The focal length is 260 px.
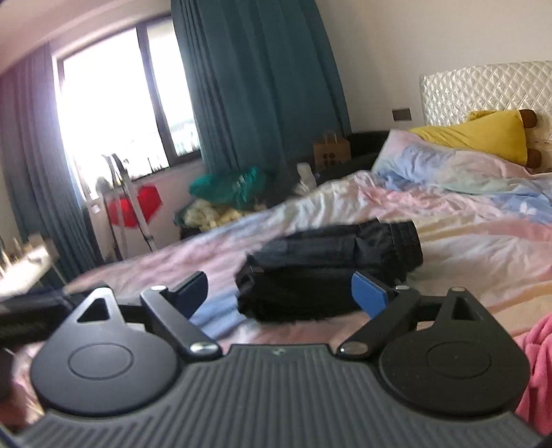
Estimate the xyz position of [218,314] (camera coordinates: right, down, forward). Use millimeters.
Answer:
(-126, 193, 472)

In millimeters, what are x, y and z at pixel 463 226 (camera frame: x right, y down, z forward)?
(428, 22, 503)

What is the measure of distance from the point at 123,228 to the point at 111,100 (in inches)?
49.20

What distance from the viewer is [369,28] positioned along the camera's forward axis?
1431 millimetres

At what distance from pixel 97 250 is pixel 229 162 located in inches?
45.03

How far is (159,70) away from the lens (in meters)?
1.771

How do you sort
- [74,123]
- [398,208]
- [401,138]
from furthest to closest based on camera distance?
[74,123], [401,138], [398,208]

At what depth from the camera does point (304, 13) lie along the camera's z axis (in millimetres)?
1749

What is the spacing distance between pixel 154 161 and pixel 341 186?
166.6cm

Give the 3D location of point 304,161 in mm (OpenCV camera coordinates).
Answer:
(180, -445, 2043)

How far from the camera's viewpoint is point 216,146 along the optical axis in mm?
1844

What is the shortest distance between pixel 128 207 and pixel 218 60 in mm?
1270

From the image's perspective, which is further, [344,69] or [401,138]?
[344,69]

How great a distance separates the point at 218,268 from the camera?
648 mm

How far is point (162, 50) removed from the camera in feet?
5.649

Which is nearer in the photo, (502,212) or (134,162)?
(502,212)

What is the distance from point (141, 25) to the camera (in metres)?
1.582

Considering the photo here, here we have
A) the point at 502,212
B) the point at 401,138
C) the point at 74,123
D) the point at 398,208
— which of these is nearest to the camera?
the point at 502,212

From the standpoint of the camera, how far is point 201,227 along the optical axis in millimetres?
1611

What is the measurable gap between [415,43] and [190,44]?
5.304ft

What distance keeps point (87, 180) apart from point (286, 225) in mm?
2018

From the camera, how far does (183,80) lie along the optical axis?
1.855 meters

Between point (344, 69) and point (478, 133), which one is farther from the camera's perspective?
point (344, 69)
